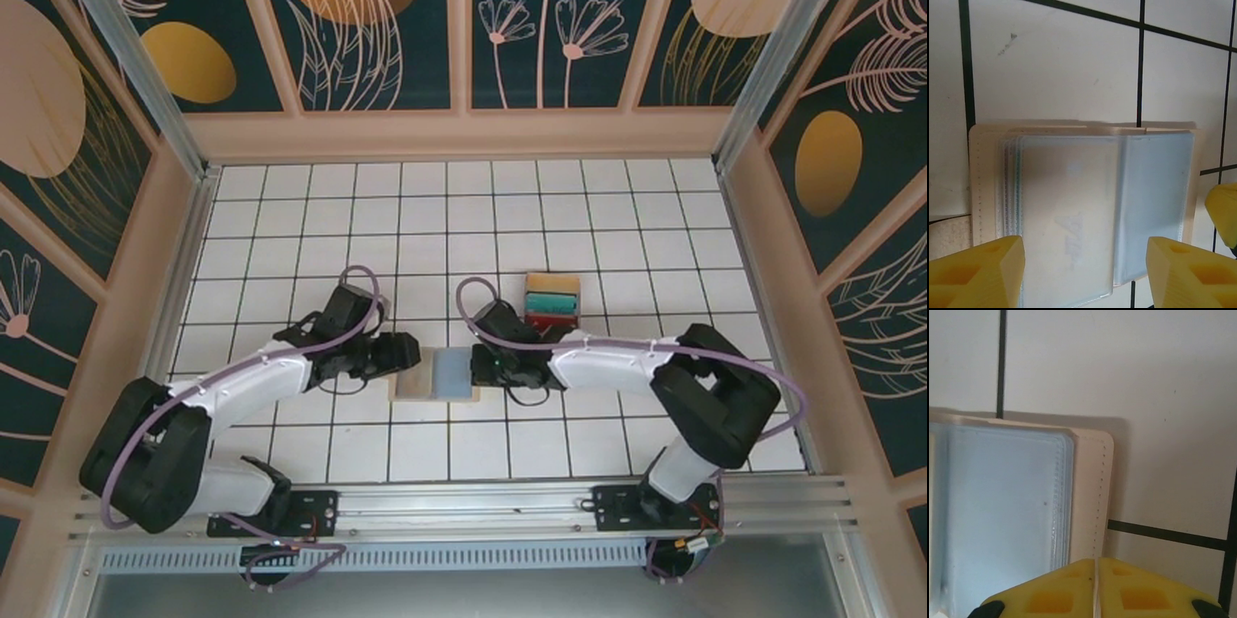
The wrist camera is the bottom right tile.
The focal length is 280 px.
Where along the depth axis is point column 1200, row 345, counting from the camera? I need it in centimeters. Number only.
9.1
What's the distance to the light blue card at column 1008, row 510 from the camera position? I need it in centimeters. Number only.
11.8
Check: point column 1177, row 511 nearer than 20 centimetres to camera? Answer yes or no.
yes
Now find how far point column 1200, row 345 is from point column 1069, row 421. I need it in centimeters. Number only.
5.4
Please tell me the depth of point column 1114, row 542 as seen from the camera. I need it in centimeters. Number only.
10.8
